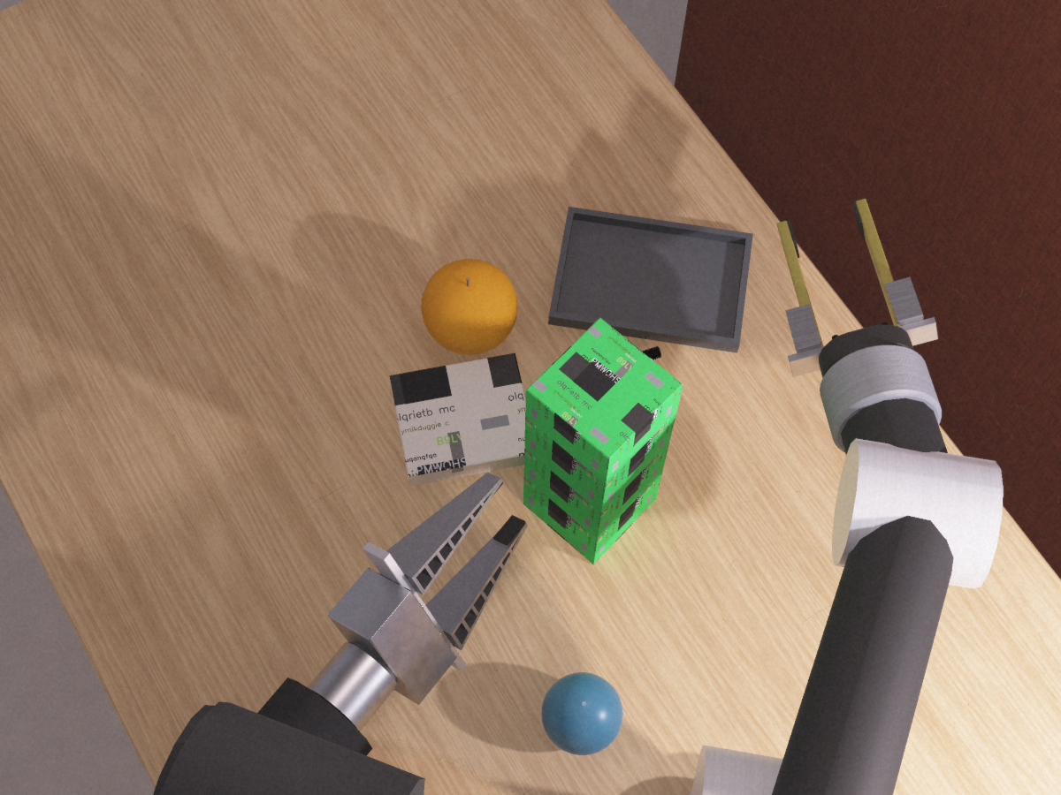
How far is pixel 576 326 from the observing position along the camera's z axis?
1.246m

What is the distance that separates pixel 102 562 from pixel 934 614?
60.0cm

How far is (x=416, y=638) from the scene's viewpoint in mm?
998

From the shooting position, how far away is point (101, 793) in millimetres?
1984

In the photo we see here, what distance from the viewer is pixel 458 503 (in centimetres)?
102.6

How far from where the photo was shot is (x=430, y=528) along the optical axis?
101.3 cm

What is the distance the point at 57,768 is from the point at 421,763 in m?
1.057

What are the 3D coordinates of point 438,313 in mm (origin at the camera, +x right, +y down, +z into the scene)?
(-70, -64, 1190)

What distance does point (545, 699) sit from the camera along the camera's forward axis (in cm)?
108.8

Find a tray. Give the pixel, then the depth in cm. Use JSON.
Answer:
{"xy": [652, 279], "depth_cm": 126.6}

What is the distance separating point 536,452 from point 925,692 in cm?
33.4

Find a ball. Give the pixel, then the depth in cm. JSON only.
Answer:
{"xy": [582, 714], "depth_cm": 106.4}

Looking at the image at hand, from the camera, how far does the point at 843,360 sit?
1059mm

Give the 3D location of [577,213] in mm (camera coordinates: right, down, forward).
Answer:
(38, -150, 1279)

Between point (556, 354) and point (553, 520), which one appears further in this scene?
point (556, 354)

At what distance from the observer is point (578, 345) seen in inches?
39.96

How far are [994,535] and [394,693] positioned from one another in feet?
1.417

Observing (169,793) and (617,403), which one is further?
(617,403)

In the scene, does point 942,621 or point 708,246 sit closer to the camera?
point 942,621
